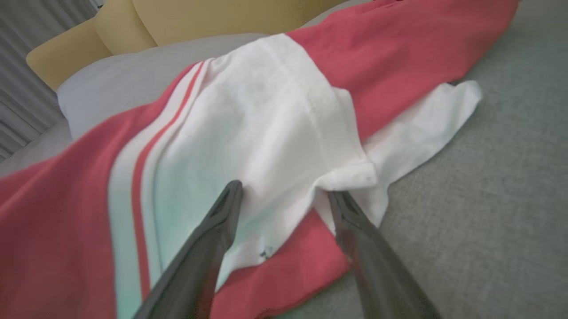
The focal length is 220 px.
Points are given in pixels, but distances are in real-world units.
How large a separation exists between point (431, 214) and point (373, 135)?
0.047 meters

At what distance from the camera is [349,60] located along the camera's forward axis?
12.7 centimetres

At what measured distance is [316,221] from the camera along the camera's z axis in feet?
0.323

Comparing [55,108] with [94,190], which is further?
[55,108]

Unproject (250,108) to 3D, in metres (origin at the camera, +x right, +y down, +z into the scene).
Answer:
(-0.017, -0.030, 0.109)

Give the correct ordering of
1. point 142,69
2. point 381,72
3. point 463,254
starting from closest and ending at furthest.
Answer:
1. point 463,254
2. point 381,72
3. point 142,69

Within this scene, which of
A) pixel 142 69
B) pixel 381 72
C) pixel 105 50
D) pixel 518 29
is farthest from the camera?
pixel 105 50

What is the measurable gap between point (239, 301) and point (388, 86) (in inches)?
5.22

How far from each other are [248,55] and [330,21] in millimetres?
64

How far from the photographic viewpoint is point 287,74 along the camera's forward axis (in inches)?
4.23

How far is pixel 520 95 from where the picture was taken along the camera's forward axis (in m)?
0.120

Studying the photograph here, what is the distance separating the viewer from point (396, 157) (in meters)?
0.108

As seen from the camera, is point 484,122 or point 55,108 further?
point 55,108

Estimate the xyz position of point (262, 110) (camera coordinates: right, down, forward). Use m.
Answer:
(-0.011, -0.029, 0.107)

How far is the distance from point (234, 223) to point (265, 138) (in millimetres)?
41

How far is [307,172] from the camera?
0.332 feet

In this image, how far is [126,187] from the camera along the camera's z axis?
0.092 meters

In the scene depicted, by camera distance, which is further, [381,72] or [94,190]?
[381,72]

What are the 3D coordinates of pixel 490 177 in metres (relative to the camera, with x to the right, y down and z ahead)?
(0.093, 0.004, 0.094)

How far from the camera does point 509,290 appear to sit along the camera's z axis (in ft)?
0.225

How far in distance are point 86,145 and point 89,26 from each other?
260.6 centimetres

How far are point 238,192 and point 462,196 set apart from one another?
0.098 meters

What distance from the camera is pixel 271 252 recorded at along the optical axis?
96mm
